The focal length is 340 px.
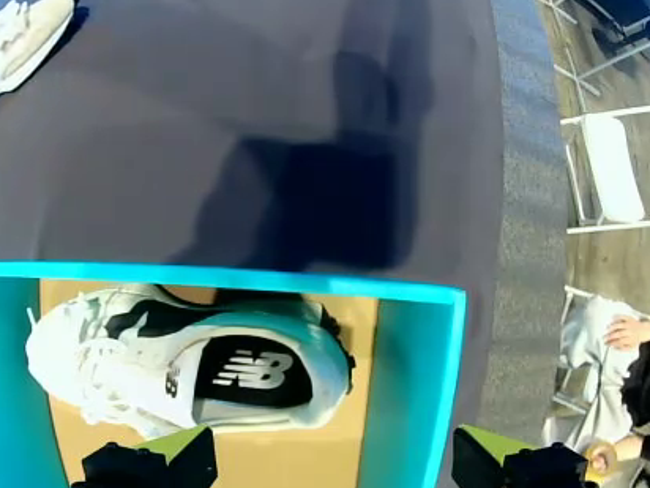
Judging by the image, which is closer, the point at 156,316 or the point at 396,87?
the point at 156,316

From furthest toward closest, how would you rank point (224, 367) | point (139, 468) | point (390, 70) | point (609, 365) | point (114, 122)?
point (609, 365) > point (390, 70) > point (114, 122) > point (224, 367) > point (139, 468)

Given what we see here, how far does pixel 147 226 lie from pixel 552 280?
0.450 metres

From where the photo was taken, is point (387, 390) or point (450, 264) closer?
point (387, 390)

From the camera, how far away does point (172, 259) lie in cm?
28.3

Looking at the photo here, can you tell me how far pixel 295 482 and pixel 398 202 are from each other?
300mm

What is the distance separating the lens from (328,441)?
0.930 ft

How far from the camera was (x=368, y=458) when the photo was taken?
0.874ft

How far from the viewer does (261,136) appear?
30.2 cm

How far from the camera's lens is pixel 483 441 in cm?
8.0

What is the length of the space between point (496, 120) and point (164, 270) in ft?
1.226

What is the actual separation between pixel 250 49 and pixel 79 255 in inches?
10.63

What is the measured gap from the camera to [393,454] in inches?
8.39

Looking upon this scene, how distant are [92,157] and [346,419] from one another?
1.225ft

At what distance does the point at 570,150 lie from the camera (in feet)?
4.107

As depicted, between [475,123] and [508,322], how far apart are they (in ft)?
0.746

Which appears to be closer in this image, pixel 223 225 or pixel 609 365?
pixel 223 225

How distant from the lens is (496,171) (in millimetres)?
335

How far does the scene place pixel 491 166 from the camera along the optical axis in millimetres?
334

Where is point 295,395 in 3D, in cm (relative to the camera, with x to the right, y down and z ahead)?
(-2.2, 10.8, 22.1)

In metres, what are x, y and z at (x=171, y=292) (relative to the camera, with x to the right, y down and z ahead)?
(-0.128, 0.036, 0.254)

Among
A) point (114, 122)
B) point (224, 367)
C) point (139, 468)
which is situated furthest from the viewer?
point (114, 122)

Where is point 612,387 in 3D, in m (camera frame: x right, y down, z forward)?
(0.898, 0.393, 0.672)
